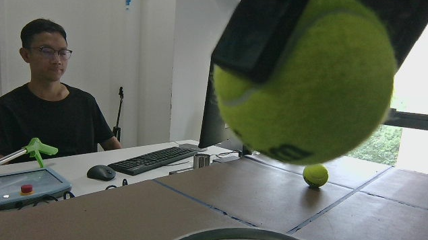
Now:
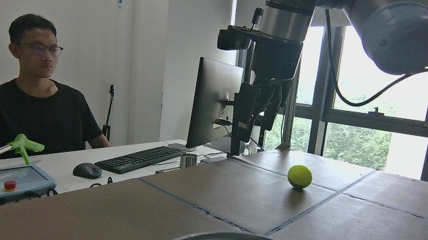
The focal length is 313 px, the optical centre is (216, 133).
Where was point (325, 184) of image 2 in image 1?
[342, 182]
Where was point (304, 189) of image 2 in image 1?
[320, 187]
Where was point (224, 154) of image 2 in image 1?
[236, 154]
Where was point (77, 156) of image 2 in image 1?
[90, 159]
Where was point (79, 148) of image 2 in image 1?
[91, 150]
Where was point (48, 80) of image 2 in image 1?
[60, 83]
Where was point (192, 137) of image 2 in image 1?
[204, 137]
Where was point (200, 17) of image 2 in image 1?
[207, 16]
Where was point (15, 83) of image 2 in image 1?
[27, 88]
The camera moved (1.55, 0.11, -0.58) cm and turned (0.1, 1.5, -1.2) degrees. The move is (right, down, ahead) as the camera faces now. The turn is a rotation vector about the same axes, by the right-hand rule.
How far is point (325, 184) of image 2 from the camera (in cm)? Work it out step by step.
Match in image 1: (342, 182)
Lens distortion: small
Without the rotation = (342, 182) rotated by (-0.1, -1.5, 1.2) degrees = (332, 185)
Parallax in x = 332 - 325 = 7 px, too small to triangulate
Estimated depth: about 94.1 cm
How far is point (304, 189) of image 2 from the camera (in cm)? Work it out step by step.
Match in image 1: (320, 187)
Lens distortion: small
Without the rotation = (320, 187) rotated by (-0.1, -1.5, 1.2) degrees = (310, 189)
Parallax in x = 310 - 304 = 6 px, too small to triangulate
Estimated depth: about 87.9 cm
